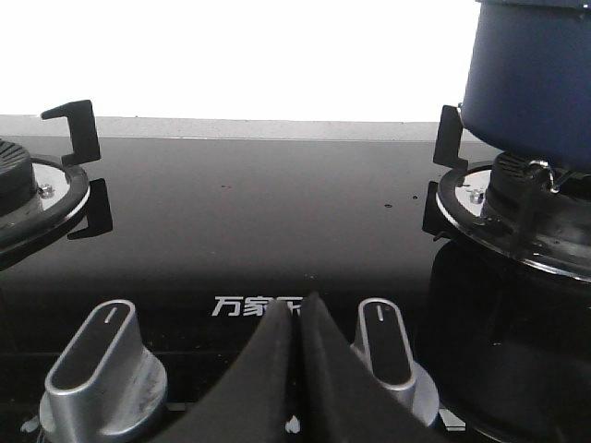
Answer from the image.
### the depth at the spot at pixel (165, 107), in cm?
55.0 centimeters

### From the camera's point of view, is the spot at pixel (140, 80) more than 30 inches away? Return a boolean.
False

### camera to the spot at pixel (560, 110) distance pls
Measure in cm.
23.9 centimeters

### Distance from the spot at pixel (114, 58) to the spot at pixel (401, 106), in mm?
340 millimeters

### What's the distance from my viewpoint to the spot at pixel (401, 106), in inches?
21.9 inches

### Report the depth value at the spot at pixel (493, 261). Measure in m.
0.276 meters

